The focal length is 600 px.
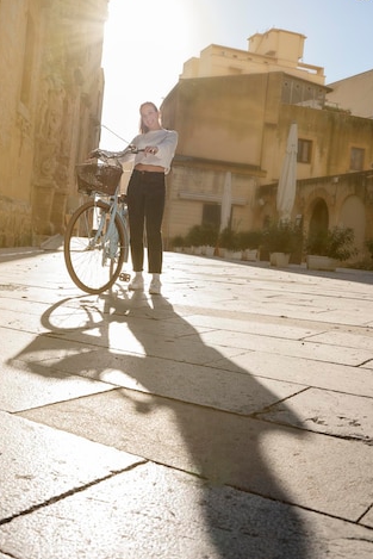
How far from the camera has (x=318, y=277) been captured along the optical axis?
1185 centimetres

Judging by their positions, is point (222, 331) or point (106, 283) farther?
point (106, 283)

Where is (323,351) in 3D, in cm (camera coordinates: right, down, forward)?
(70, 36, 308)

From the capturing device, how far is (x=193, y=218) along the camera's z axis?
30.4 meters

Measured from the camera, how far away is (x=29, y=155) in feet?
42.5

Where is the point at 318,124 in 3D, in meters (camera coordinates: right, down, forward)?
(7.08, -8.30, 32.50)

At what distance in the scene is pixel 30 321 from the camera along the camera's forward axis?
11.0ft

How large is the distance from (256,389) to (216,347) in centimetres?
82

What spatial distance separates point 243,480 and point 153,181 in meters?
4.09

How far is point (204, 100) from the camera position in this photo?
103ft

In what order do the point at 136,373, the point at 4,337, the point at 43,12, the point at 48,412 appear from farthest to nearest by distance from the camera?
1. the point at 43,12
2. the point at 4,337
3. the point at 136,373
4. the point at 48,412

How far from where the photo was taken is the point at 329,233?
52.5 feet

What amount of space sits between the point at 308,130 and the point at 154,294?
29.0m

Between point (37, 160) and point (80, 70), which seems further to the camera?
point (80, 70)

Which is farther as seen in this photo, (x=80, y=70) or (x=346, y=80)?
(x=346, y=80)

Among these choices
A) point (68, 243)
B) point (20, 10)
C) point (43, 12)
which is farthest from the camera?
point (43, 12)

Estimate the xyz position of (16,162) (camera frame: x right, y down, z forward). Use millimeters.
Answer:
(-3312, -2269, 11667)

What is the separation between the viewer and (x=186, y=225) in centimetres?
3032

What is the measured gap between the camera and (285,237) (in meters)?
16.4

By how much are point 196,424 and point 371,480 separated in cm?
51

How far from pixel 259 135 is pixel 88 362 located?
102 feet

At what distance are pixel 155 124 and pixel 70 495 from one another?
4.59m

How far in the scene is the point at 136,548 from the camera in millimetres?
997
